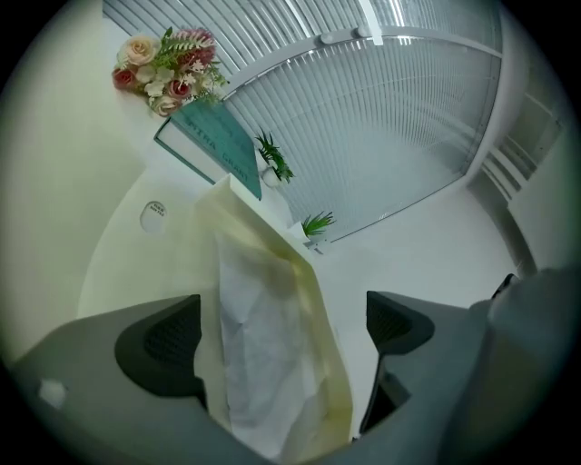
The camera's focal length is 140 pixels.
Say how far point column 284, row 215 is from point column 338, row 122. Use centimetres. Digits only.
37.8
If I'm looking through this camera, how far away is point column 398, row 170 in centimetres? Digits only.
55.7
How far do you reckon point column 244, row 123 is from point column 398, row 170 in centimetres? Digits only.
71.9
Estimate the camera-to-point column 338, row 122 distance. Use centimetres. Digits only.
35.4
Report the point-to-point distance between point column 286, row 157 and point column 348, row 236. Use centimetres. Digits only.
82.2
